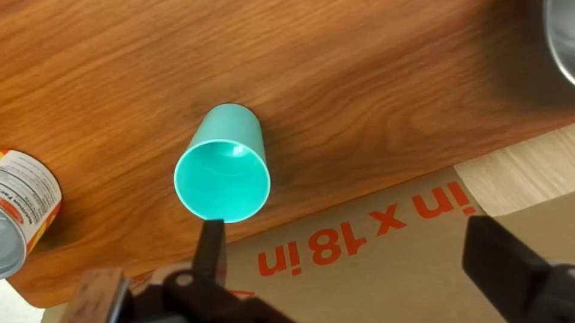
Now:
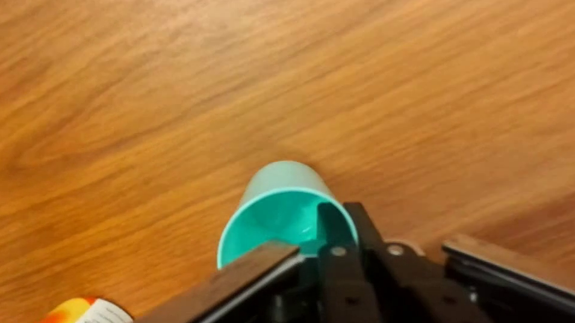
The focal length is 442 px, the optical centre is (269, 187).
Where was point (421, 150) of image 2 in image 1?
[272, 15]
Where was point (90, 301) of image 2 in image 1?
[3, 152]
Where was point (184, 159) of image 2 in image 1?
[71, 22]
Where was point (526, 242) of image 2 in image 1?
[354, 92]
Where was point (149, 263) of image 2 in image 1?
[52, 118]
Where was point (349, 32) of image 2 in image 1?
out of view
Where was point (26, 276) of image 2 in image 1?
out of view
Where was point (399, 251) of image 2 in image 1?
on the gripper
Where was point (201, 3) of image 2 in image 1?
out of view
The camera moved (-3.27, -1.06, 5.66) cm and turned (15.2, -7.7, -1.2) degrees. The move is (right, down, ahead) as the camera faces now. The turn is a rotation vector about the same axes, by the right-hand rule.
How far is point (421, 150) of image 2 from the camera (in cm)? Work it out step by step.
In image 1: (272, 15)
Lens distortion: small
With the camera's turn undone = (272, 15) rotated by (-15.2, 7.7, 1.2) degrees = (332, 140)
Disparity in x = 332 - 421 = -89 px
Pixels from centre = 332 - 269 = 63 px
Depth = (focal length * move right - pixels from centre * move ahead) / disparity = (442 * (-3.27) - 63 * 5.66) / (-89) = (-1445.34 - 356.58) / (-89) = -1801.92 / (-89) = 20.2 cm
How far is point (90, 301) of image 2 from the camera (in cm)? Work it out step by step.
In image 1: (3, 152)
Lens distortion: small
With the camera's turn undone = (3, 152) rotated by (-15.2, 7.7, 1.2) degrees = (75, 264)
Disparity in y = 264 - 301 = -37 px
Pixels from centre = 264 - 187 = 77 px
Depth = (focal length * move down - pixels from centre * move ahead) / disparity = (442 * (-1.06) - 77 * 5.66) / (-37) = (-468.52 - 435.82) / (-37) = -904.34 / (-37) = 24.4 cm
